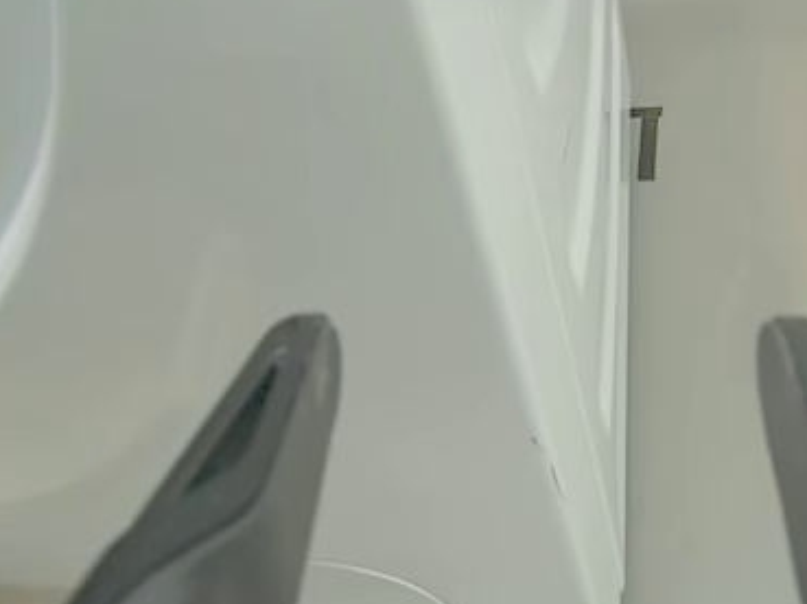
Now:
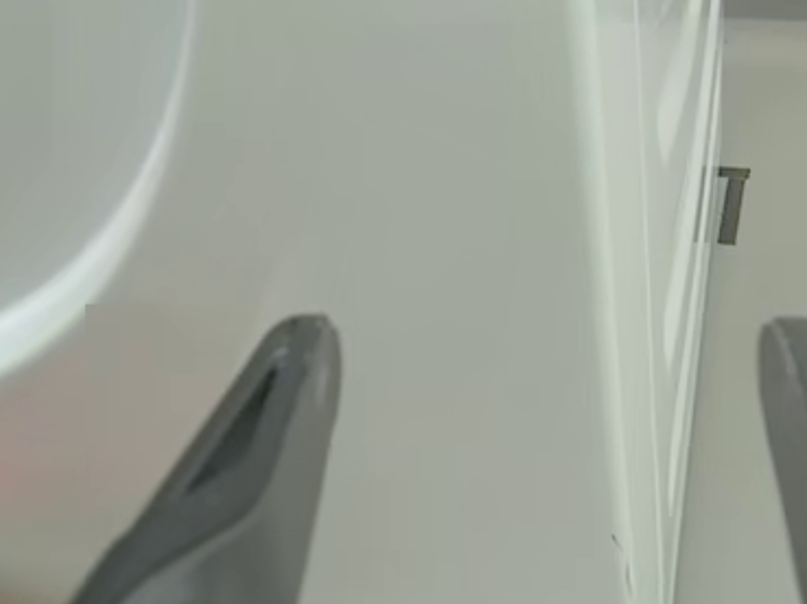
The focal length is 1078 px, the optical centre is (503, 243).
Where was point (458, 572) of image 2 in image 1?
[399, 500]
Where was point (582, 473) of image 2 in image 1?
[494, 386]
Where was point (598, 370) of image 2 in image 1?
[487, 284]
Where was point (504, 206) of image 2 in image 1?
[370, 138]
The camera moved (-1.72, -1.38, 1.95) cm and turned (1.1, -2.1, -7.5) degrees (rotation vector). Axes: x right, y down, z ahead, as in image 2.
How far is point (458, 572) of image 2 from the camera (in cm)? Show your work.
Same point in image 1: (399, 500)
Lens distortion: small
Corrected for the turn = (399, 500) rotated by (-1.1, 2.1, 7.5) degrees = (404, 508)
Shift in y = 508 − 572 = -64 px
Pixels from centre = 508 − 243 = 265 px
Depth = (focal length × move down − pixels from centre × move ahead) / shift = (1078 × (-1.38) − 265 × 1.95) / (-64) = (-1487.64 − 516.75) / (-64) = -2004.39 / (-64) = 31.3 cm
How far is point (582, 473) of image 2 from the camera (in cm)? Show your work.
Same point in image 1: (494, 386)
Lens distortion: small
Corrected for the turn = (494, 386) rotated by (-1.1, 2.1, 7.5) degrees = (513, 407)
Shift in x = 513 − 582 = -69 px
Pixels from centre = 513 − 503 = 10 px
Depth = (focal length × move right − pixels from centre × move ahead) / shift = (1078 × (-1.72) − 10 × 1.95) / (-69) = (-1854.16 − 19.5) / (-69) = -1873.66 / (-69) = 27.2 cm
